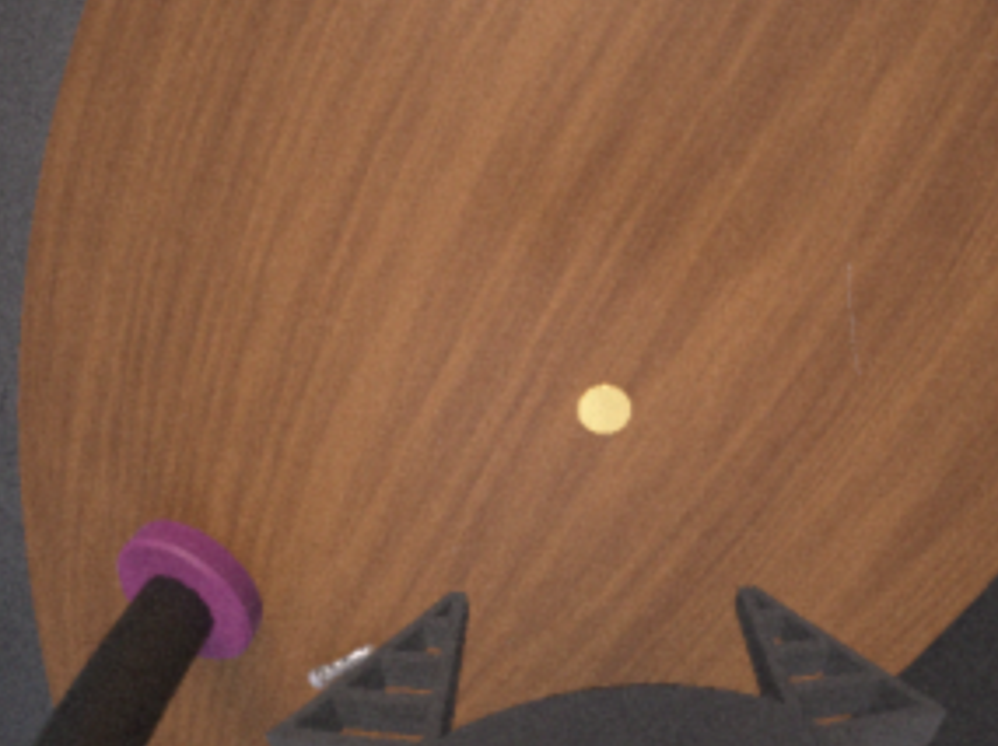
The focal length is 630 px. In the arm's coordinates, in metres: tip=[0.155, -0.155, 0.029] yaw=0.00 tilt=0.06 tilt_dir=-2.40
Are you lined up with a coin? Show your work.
Coin: pixel (604, 408)
Where the gripper would land: (599, 402)
Offset right in the image: about 0.002 m
Offset up in the image: about -0.002 m
Image right, in the arm's axes = (cos(yaw), sin(yaw)) = (cos(0.00), sin(0.00)) = (1.000, 0.000)
Image up, in the arm's axes = (-sin(yaw), cos(yaw)) = (0.000, 1.000)
Move = offset right * image right + offset up * image up = 0.002 * (1.000, 0.000) + (-0.002) * (0.000, 1.000) = (0.002, -0.002) m
Goal = tip + move = (0.155, -0.155) + (0.002, -0.002) = (0.157, -0.157) m
Length of the move = sqrt(0.002^2 + (-0.002)^2) = 0.003 m
Lined up (within 0.02 m)? 0.003 < 0.02, so yes
